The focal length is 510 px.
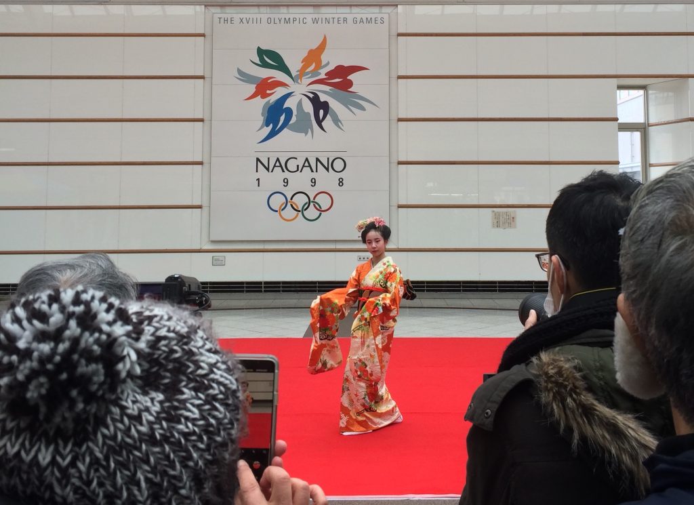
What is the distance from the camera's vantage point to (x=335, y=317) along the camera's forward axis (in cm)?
350

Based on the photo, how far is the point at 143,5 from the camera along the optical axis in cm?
916

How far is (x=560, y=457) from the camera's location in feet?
2.66

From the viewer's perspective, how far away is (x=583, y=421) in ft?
2.64

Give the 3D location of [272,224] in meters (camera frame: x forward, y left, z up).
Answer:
(9.09, 1.32, 0.51)

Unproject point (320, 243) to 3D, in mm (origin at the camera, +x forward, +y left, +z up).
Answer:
(9141, 468, 158)

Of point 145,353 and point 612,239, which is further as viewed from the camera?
point 612,239

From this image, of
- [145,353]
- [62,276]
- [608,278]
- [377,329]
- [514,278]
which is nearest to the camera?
[145,353]

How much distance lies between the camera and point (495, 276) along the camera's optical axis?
9094mm

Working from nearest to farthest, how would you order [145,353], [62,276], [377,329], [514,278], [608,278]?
1. [145,353]
2. [608,278]
3. [62,276]
4. [377,329]
5. [514,278]

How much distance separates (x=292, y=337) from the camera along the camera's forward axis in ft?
19.7

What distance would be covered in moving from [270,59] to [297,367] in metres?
6.43

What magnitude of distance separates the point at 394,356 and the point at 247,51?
6.59 metres

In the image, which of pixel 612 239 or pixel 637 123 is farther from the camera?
pixel 637 123

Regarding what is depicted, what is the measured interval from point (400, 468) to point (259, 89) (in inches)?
310

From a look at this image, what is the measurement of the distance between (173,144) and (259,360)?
9.17 metres

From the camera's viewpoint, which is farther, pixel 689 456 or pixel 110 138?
pixel 110 138

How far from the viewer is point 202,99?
9172mm

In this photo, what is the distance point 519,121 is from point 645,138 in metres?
2.70

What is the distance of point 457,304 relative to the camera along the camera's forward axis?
8422 millimetres

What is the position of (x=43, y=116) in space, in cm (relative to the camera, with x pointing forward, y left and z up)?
(912, 544, 242)

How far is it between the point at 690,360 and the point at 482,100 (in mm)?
9377

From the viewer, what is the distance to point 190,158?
30.0 feet
